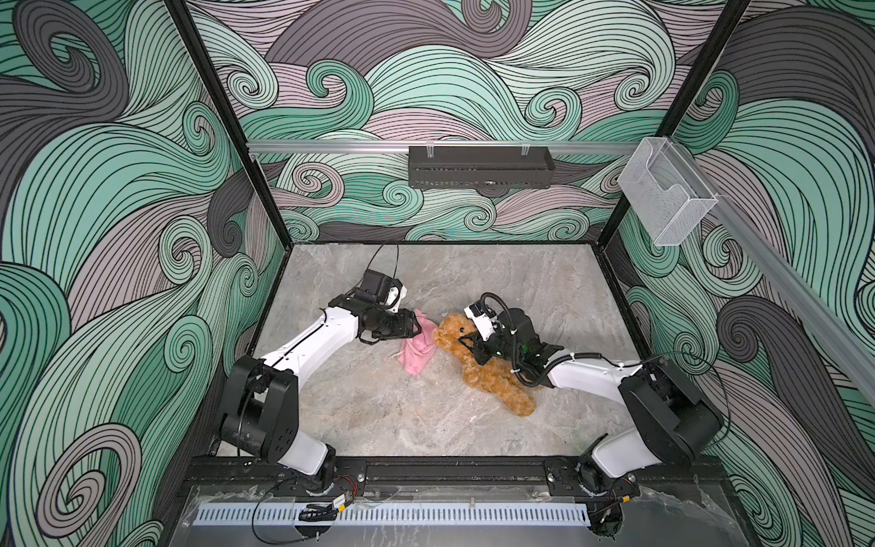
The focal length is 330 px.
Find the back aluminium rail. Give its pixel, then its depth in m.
(521, 147), 0.952 m
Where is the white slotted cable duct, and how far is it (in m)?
(207, 516), 0.708 m
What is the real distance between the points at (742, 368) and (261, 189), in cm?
135.5
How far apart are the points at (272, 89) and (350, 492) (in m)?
1.00
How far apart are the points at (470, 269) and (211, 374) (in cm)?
81.1
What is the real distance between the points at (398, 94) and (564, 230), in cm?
76.3
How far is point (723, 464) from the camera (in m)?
0.76
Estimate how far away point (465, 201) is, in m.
1.12
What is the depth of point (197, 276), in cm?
80.3
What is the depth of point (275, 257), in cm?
118.7
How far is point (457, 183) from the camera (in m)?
1.06
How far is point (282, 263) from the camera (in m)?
1.24
